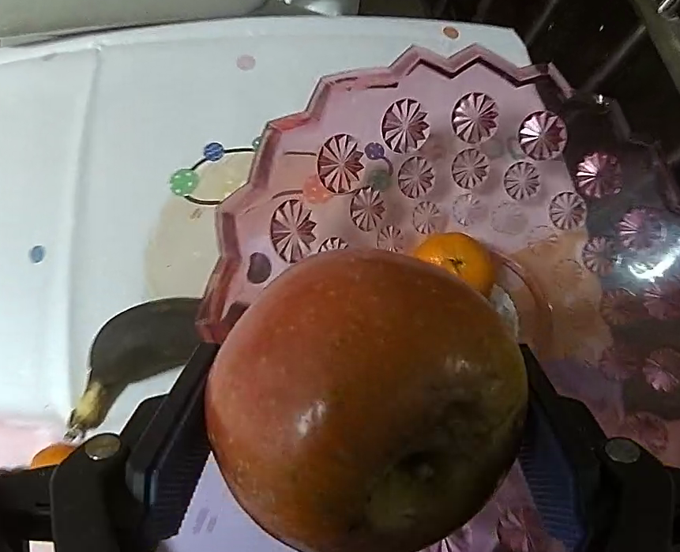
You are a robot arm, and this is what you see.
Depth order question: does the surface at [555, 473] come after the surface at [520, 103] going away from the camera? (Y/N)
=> N
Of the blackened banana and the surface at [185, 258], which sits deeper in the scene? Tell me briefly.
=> My answer is the surface at [185, 258].
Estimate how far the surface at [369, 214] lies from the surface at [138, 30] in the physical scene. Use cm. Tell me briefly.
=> roughly 21.6 centimetres
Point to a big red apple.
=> [359, 403]
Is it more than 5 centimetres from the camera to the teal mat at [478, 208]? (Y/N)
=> I don't see a teal mat.
